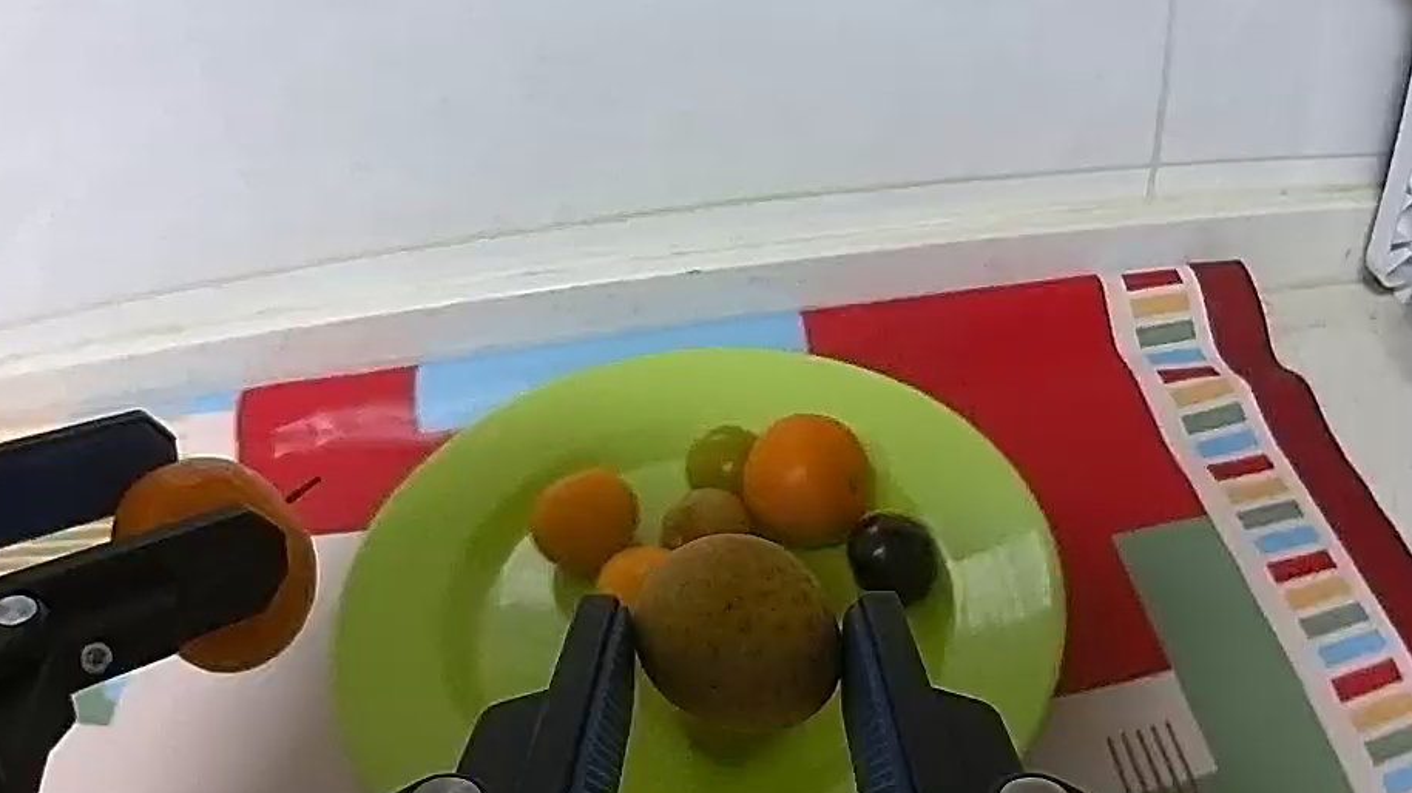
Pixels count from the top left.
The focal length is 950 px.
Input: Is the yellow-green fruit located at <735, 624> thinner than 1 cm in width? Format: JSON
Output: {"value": false}
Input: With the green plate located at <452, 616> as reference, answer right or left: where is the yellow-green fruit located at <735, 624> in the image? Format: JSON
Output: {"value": "right"}
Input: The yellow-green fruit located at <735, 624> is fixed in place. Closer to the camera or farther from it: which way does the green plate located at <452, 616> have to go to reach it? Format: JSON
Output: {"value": "closer"}
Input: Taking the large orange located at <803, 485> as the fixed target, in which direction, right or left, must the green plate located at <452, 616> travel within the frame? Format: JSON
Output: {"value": "right"}
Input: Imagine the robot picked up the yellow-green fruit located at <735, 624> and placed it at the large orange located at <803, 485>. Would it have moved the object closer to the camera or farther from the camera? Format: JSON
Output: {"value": "farther"}
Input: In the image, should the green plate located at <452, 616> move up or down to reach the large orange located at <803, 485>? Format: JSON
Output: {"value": "up"}
